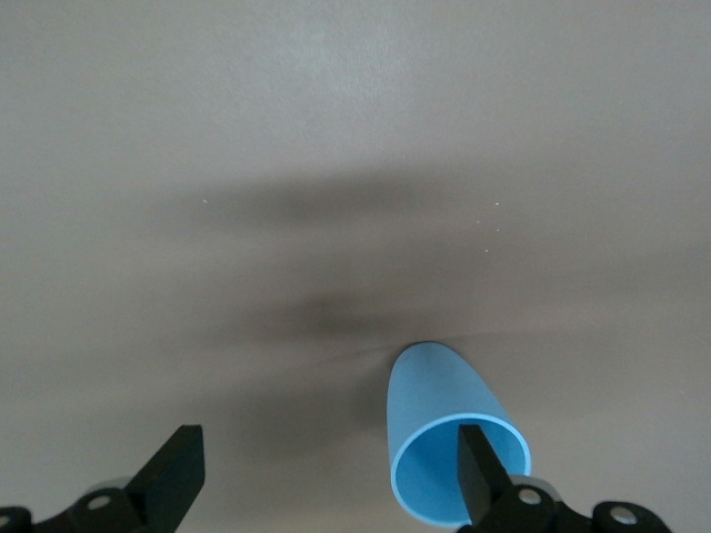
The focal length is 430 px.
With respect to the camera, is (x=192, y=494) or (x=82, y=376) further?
(x=82, y=376)

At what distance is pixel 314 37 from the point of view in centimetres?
25.4

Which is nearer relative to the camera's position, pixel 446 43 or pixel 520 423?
pixel 446 43

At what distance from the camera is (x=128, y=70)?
25.5cm

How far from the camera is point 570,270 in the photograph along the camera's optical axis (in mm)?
314

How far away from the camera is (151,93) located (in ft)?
0.85

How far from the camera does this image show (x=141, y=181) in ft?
0.91

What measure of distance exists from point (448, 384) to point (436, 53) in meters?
0.20

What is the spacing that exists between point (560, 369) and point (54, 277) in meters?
0.38

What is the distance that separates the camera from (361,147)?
0.910 ft

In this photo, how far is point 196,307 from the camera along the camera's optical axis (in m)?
0.31

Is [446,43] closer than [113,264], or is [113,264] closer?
[446,43]

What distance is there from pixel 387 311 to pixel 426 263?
46mm

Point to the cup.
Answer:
[444, 426]

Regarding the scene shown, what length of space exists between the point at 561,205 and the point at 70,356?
372 mm

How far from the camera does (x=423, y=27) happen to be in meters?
0.26

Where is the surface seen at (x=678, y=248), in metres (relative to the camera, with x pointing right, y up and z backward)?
(0.234, 0.017, -0.312)

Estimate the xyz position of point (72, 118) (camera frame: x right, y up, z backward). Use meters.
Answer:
(-0.176, 0.094, -0.263)
